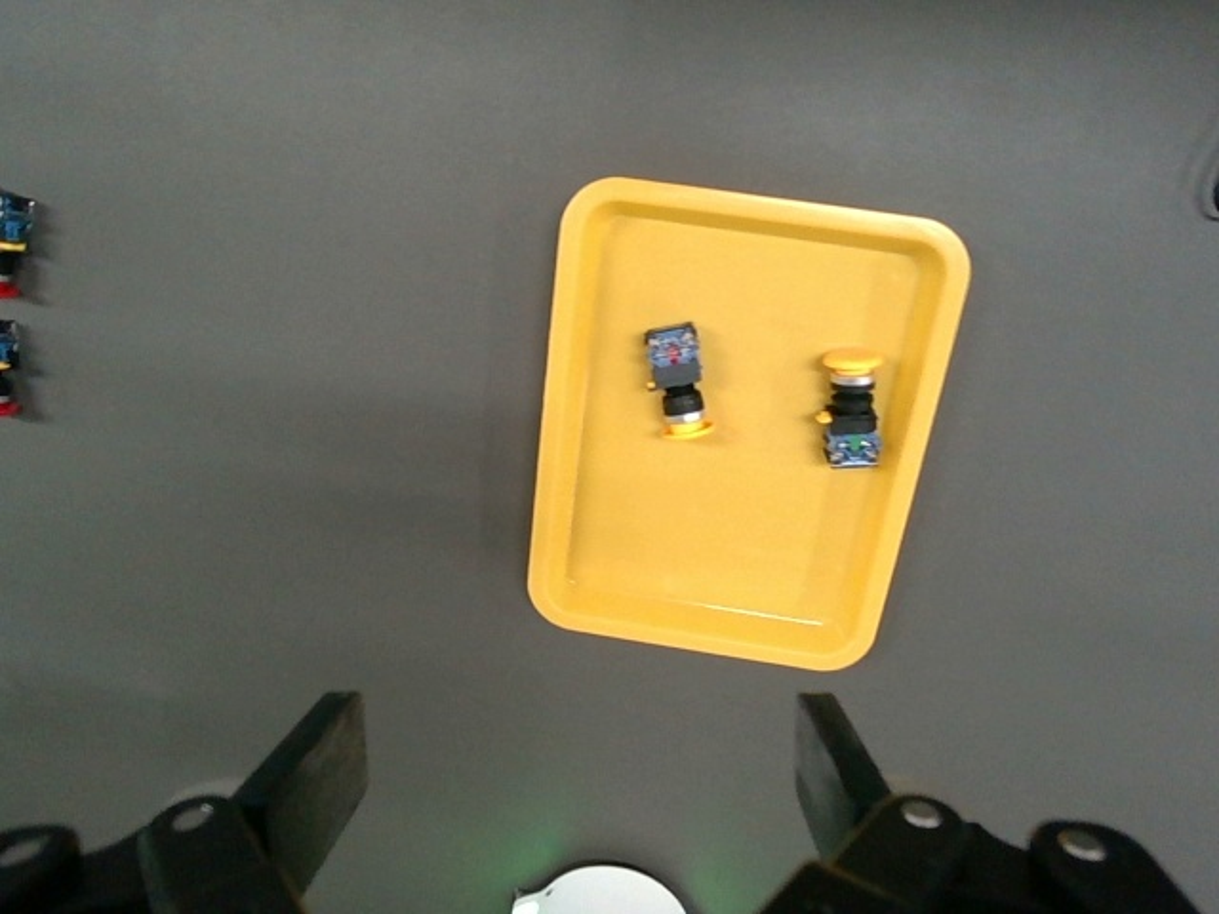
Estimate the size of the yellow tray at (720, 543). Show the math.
Actual size ~ 33.5 cm
Edges: (709, 652), (772, 198)
Size in pixels = sqrt((772 - 709)**2 + (652 - 198)**2) = 458 px
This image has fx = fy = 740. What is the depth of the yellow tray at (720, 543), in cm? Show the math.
Distance from the camera = focal length * actual size / size in pixels = 740 * 33.5 / 458 = 54.1 cm
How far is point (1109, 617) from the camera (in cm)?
55.4
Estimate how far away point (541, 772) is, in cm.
65.9
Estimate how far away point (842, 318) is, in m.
0.510
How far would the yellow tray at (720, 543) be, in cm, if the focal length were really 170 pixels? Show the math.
Distance from the camera = focal length * actual size / size in pixels = 170 * 33.5 / 458 = 12.4 cm
